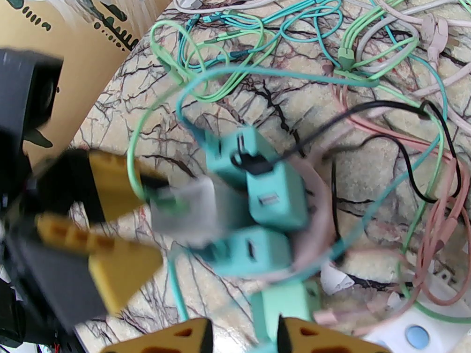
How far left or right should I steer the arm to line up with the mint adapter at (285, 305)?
right by 0.022m
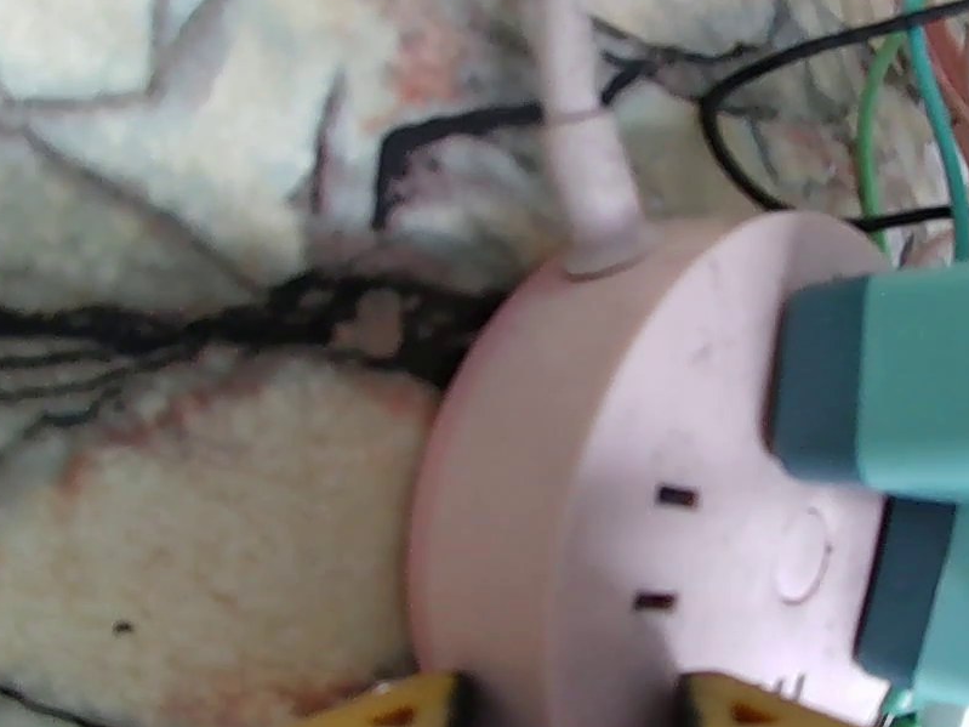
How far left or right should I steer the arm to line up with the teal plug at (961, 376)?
right by 0.046m
